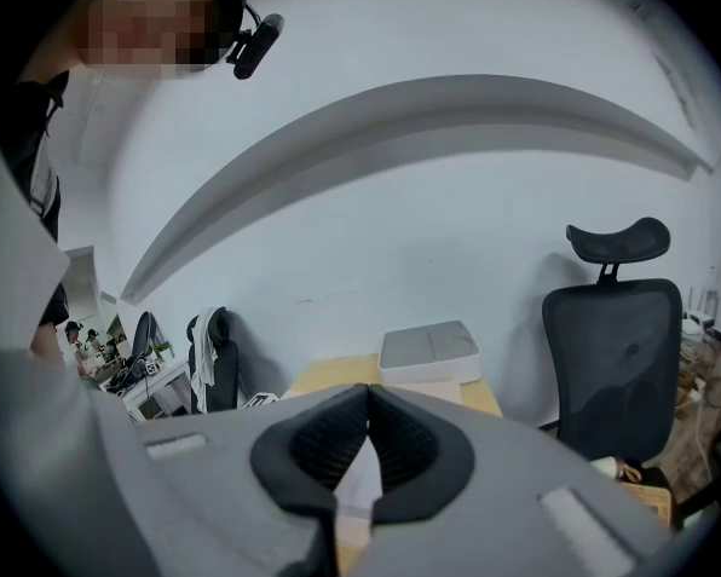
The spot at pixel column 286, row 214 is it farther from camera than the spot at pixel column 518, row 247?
yes
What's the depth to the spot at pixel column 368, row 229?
56.4 cm
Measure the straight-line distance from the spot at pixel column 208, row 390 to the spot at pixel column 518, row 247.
137.4 cm
